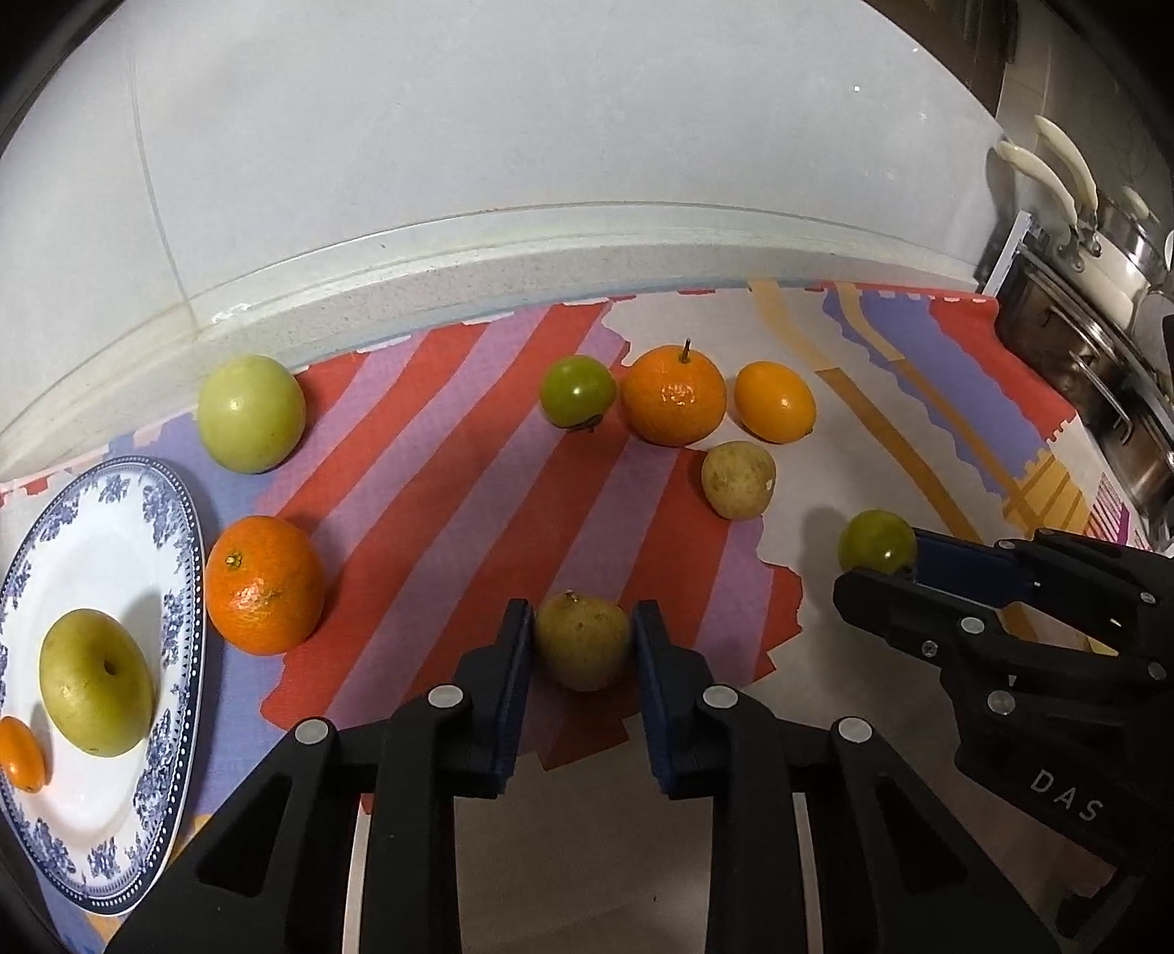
Next, the distance between the yellow-green fruit at 580,634 and the pale green apple at 250,415. Round it. Answer: 0.14 meters
In this picture, how far from the camera is the yellow-green fruit at 580,634? Round it. Answer: 0.10 meters
Determine whether the yellow-green fruit at 580,634 is wider than 0.01 meters. Yes or no? Answer: Yes
